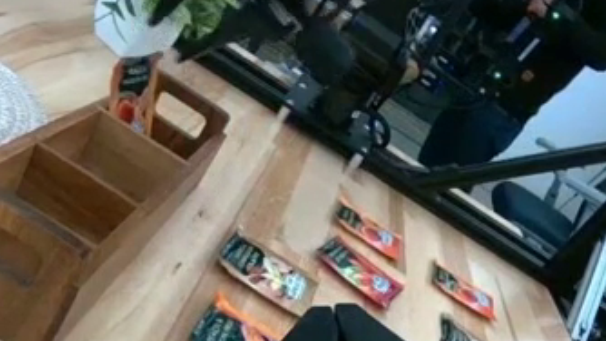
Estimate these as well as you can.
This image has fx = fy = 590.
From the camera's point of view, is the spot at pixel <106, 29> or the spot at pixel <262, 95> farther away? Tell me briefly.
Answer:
The spot at pixel <262, 95>, I'd say.
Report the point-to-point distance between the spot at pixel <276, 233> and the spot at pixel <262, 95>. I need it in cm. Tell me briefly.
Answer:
Estimated: 32.2 centimetres.
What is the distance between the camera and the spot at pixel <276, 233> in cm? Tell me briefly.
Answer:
Depth: 48.4 centimetres.
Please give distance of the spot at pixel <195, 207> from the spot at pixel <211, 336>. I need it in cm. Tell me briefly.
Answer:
The distance is about 13.8 centimetres.
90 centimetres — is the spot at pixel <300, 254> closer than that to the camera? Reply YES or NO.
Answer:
YES
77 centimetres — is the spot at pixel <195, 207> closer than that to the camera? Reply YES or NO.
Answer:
YES
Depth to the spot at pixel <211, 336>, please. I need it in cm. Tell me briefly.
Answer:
33.0 centimetres or so.
